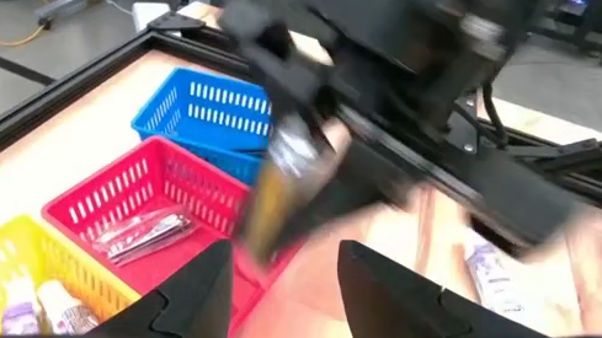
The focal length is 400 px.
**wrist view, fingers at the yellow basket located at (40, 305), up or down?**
down

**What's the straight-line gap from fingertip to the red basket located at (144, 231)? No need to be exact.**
227 mm

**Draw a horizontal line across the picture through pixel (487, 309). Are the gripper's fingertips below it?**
no

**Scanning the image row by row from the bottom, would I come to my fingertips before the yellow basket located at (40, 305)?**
no

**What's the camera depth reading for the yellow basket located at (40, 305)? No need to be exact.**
257 mm

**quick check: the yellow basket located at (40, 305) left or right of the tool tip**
left

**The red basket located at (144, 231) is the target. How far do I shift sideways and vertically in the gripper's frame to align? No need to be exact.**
left: 96 mm; down: 82 mm

